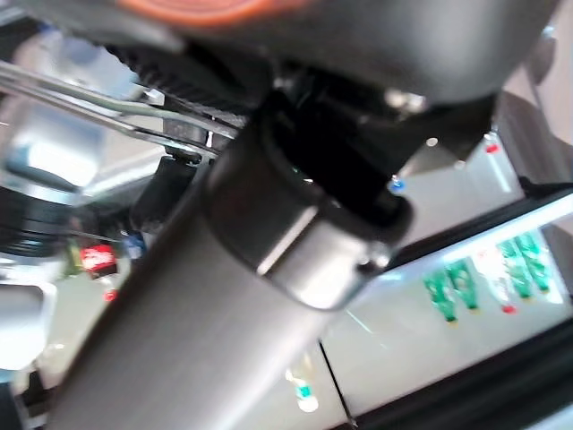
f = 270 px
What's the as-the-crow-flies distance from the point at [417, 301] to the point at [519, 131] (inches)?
29.2 in
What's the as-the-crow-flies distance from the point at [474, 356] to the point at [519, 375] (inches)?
4.4 in
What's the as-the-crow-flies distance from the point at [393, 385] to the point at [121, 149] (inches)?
37.4 in
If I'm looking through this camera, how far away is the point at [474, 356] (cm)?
80.9 cm
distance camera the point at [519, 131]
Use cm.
96.5 cm
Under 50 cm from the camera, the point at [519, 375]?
no
